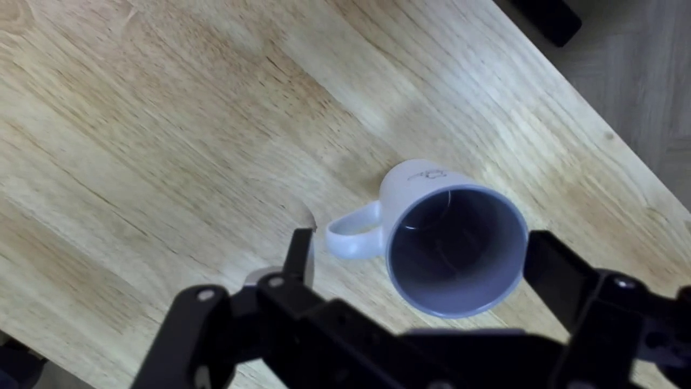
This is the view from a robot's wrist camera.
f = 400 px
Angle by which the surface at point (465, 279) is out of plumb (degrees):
1
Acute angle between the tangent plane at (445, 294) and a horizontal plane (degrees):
86
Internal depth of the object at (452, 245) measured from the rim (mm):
118
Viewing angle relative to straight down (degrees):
15
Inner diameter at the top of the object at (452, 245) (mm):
76
